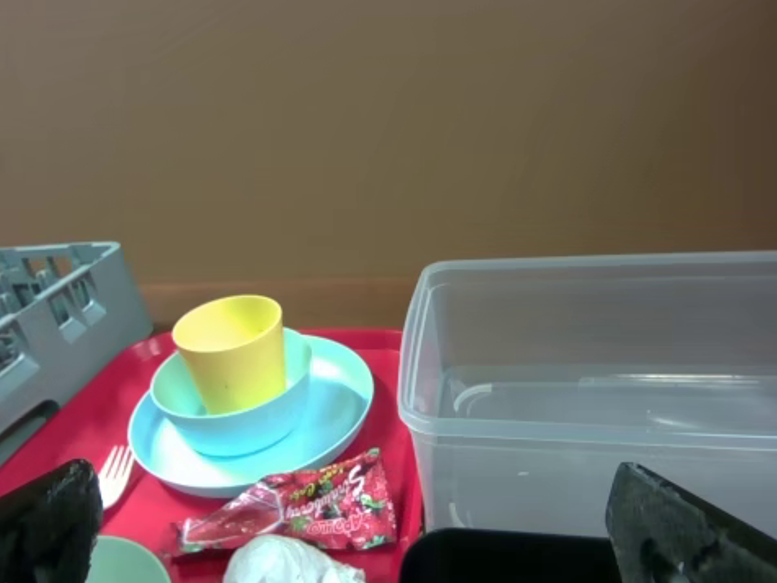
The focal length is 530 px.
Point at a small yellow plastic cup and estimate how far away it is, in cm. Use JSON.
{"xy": [226, 333], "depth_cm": 37.3}
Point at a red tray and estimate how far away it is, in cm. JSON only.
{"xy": [85, 430], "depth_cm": 41.9}
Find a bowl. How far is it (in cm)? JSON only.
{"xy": [234, 433], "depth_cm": 34.5}
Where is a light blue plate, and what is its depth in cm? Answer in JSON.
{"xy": [208, 476], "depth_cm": 34.8}
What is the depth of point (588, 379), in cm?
39.3
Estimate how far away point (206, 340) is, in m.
0.363
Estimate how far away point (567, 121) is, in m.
0.533
